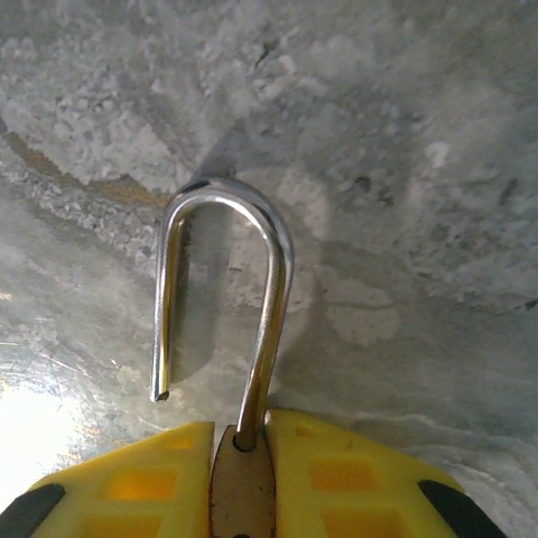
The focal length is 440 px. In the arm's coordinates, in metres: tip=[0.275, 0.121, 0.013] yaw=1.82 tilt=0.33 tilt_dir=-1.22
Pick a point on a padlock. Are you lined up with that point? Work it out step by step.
Padlock: at (241, 493)
Where the gripper would land: (241, 435)
Offset right in the image ≈ 0.005 m
Offset up in the image ≈ 0.005 m (as if seen from straight overhead; perspective puts the point's pixel below the landing spot)
Image right, in the arm's axes = (cos(yaw), sin(yaw)) = (cos(1.82), sin(1.82)) = (-0.247, 0.969)
Image up, in the arm's axes = (-sin(yaw), cos(yaw)) = (-0.969, -0.247)
Move = offset right × image right + offset up × image up = 0.005 × (-0.247, 0.969) + 0.005 × (-0.969, -0.247) = (-0.006, 0.004) m
New position = tip + move = (0.275, 0.121) + (-0.006, 0.004) = (0.269, 0.125) m
Length of the move = √((-0.006)² + 0.004²) = 0.007 m
Lined up (within 0.02 m)? 0.007 < 0.02, so yes
